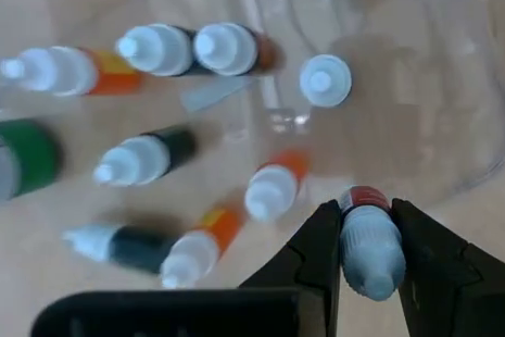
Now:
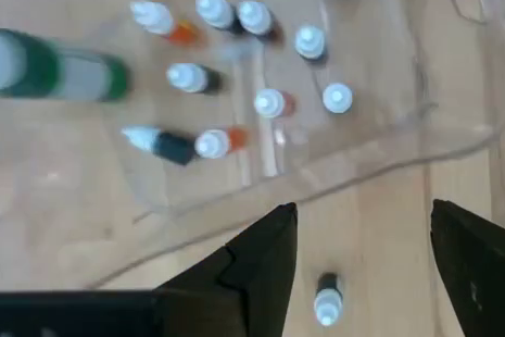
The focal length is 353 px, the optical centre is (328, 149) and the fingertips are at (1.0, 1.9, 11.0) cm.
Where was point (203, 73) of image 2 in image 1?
[161, 149]
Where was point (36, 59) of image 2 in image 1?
out of view
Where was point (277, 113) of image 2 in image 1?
[285, 210]
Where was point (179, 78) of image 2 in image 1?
[120, 175]
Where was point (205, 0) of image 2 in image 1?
[131, 44]
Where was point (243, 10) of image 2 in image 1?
[201, 49]
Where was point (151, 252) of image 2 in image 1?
out of view
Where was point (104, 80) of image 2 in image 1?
[14, 174]
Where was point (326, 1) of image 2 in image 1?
out of view
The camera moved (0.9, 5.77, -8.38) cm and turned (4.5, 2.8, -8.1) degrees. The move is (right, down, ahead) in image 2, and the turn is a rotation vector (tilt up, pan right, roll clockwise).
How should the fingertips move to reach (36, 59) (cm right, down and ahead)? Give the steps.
Same point in image 1: out of view, so can't triangulate
Depth ≈ 17.3 cm
Right of the camera ≈ -14.6 cm
Down from the camera ≈ -4.5 cm
Offset = (right, down, depth) - fingertips = (-14.6, -4.5, 17.3) - (1.0, 1.9, 11.0) = (-15.6, -6.4, 6.3) cm
If I closed now, would that point be between the fingertips? no
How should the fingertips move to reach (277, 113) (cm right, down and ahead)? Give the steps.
Same point in image 1: (285, 210)
Lens distortion: small
Without the rotation = (285, 210) rotated by (-4.5, -2.8, 8.1) degrees = (256, 231)
Shift in y = 231 - 113 = 118 px
Pixels from centre = 231 - 149 = 82 px
Depth = (focal length · move down - pixels from centre · move ahead) / shift = (353 · 5.77 - 82 · (-8.38)) / 118 = (2036.81 - (-687.16)) / 118 = 2723.97 / 118 = 23.1 cm
Right of the camera = (x - centre x) · depth / focal length = (277 - 328) · 23.1 / 353 = -3.3 cm
Down from the camera = (y - centre y) · depth / focal length = (113 - 149) · 23.1 / 353 = -2.4 cm
Offset = (right, down, depth) - fingertips = (-3.3, -2.4, 23.1) - (1.0, 1.9, 11.0) = (-4.3, -4.3, 12.1) cm
If I closed now, would that point be between the fingertips? no
